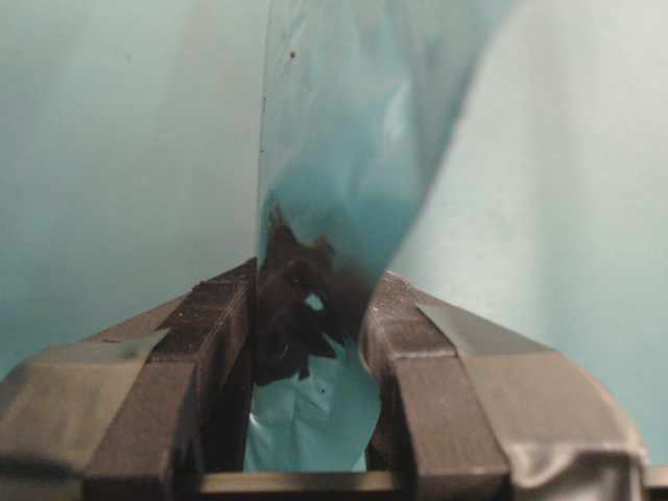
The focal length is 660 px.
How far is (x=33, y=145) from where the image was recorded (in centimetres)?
19.4

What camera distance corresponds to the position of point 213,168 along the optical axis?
0.654ft

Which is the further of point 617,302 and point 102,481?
point 617,302

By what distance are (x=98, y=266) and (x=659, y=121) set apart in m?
0.20

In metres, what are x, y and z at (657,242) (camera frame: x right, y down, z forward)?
(0.107, -0.001, 0.211)

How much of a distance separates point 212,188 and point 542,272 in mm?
101

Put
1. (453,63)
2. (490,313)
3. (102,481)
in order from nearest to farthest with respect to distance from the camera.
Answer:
(102,481) < (490,313) < (453,63)

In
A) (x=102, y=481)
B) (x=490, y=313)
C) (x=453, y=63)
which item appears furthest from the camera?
(x=453, y=63)

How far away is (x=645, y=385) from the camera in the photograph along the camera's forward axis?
18.3 centimetres

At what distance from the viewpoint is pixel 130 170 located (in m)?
0.19

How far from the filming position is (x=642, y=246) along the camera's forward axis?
0.21 meters

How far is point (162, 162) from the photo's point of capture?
19.8cm

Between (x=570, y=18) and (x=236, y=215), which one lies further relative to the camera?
(x=570, y=18)

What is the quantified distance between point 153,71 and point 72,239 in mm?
68

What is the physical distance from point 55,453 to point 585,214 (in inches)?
7.35

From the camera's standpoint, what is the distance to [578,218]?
0.693 ft

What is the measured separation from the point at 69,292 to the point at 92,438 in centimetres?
11.2

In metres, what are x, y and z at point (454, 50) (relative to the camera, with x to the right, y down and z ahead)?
(0.048, -0.071, 0.242)

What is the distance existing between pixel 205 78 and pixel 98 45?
0.04 m

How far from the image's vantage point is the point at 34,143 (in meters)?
0.20

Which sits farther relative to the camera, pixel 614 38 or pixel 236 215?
pixel 614 38

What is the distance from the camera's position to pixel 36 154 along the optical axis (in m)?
0.19

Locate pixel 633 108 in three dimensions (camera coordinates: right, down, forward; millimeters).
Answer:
(115, -51, 245)
